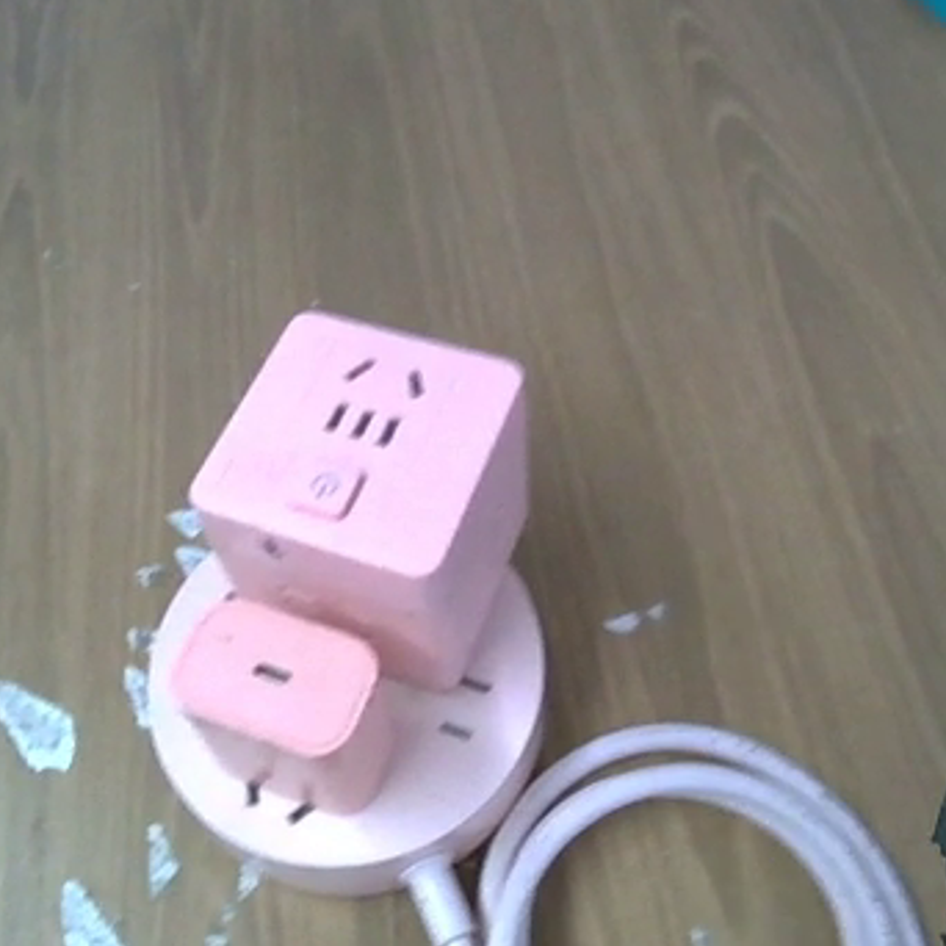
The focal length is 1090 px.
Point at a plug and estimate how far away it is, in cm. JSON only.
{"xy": [280, 695], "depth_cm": 22.5}
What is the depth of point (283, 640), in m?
0.232
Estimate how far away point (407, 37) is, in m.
0.462
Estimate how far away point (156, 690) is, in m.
0.273
